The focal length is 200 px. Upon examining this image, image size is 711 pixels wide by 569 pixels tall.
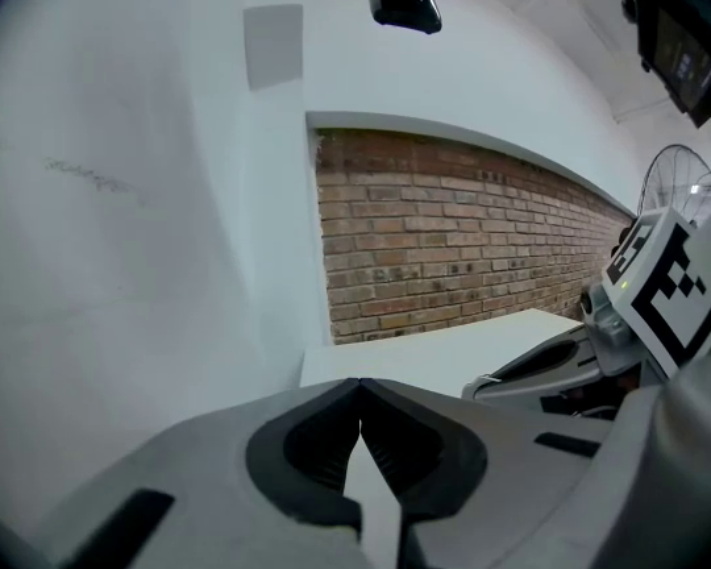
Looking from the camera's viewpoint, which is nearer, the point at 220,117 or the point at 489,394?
the point at 489,394

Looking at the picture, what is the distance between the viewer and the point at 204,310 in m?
0.237

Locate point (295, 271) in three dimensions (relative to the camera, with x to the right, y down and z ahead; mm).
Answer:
(-140, -29, 452)

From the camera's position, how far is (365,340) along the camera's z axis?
717mm

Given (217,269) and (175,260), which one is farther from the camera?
(217,269)

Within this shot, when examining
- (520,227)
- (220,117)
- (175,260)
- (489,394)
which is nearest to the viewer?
(489,394)

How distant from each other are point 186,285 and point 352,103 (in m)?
0.625

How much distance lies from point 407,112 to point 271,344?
78.1 centimetres

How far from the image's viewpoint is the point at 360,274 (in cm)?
68.2

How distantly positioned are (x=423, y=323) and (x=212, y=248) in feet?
2.346

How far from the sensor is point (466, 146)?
687 mm

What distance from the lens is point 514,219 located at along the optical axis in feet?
2.534

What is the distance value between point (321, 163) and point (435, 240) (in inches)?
19.48

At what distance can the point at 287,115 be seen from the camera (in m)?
0.391

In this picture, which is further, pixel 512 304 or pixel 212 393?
pixel 512 304

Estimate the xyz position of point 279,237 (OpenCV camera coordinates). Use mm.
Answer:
(-174, -107, 434)

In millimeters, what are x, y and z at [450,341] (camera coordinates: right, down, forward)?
(241, 146, 464)

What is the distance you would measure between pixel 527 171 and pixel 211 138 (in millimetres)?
1306

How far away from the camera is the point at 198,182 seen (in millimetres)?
221

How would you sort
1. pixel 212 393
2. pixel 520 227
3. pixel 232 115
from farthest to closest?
pixel 520 227 > pixel 232 115 > pixel 212 393

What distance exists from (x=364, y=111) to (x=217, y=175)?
1.508 ft

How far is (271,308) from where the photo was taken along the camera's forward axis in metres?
0.453

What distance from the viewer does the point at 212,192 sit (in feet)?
0.869
